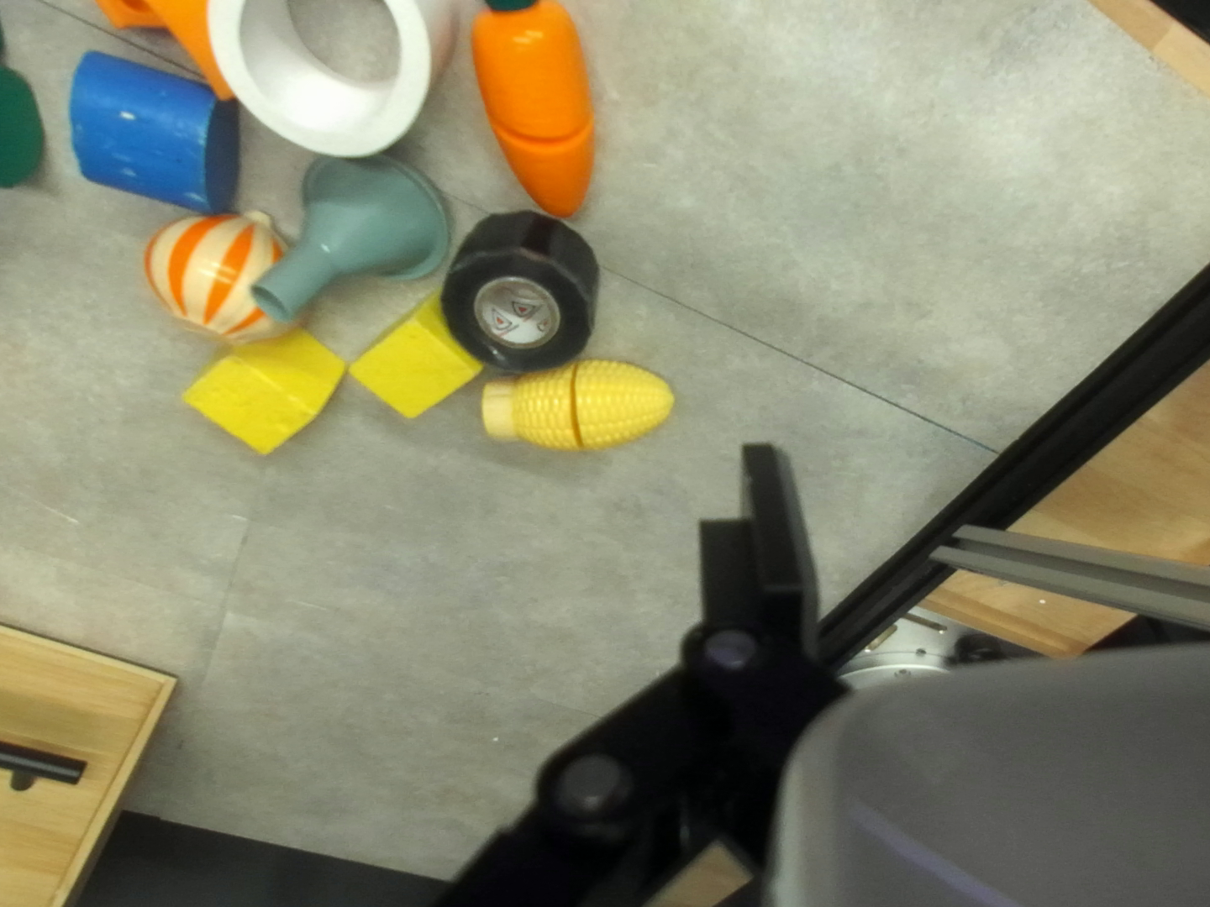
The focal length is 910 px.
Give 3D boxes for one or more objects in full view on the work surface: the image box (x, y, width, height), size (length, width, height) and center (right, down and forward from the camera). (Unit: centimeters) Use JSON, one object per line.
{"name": "orange striped ball", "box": [145, 212, 146, 130], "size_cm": [4.0, 3.6, 5.1], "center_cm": [-13.5, -7.3, 35.1]}
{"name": "black tape roll", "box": [441, 212, 157, 161], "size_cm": [5.7, 5.4, 3.4], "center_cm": [-3.0, -6.5, 35.3]}

